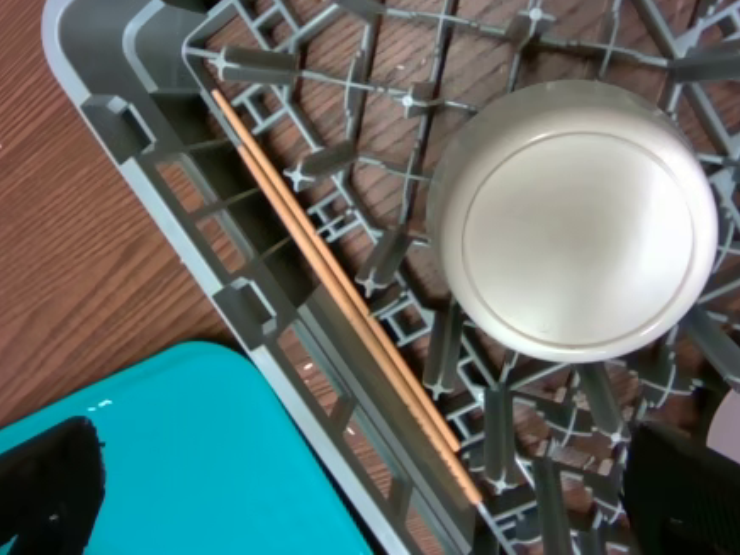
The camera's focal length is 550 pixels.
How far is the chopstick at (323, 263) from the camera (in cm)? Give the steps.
Real size ≈ 27.5 cm
Edge pixels: (210, 94), (481, 499)
Size in pixels = sqrt((481 - 210)^2 + (499 - 94)^2) = 487 px
Depth = focal length * real size / size in pixels = 550 * 27.5 / 487 = 31.1 cm
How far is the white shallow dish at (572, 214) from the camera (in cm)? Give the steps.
Real size ≈ 10.9 cm
Edge pixels: (524, 90), (622, 353)
Size in pixels = sqrt((622 - 524)^2 + (353 - 90)^2) = 281 px
Depth = focal length * real size / size in pixels = 550 * 10.9 / 281 = 21.3 cm
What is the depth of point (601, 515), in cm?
31.7
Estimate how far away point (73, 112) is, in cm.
34.2
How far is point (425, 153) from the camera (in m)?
0.29
